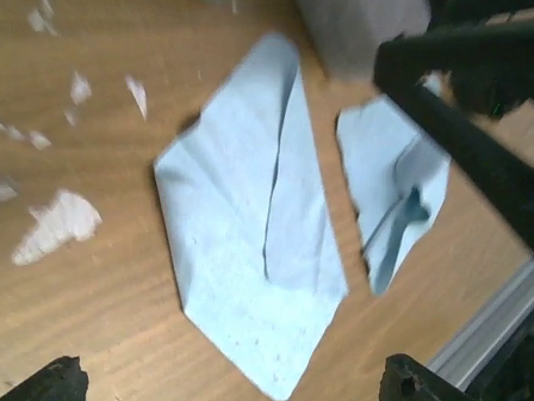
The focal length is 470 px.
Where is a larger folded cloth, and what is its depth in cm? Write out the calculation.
Pixel: (255, 226)
Endpoints: (220, 87), (286, 399)
Apparent size = sqrt((286 - 220)**2 + (399 - 87)**2) = 319 px
Real size ~ 15.7 cm
Depth = focal length * real size / apparent size = 470 * 15.7 / 319 = 23.1 cm
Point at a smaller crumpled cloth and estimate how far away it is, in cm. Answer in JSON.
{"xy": [392, 189], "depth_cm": 30.0}
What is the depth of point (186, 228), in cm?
20.0
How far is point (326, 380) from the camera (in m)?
0.257
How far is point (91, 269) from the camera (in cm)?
17.3
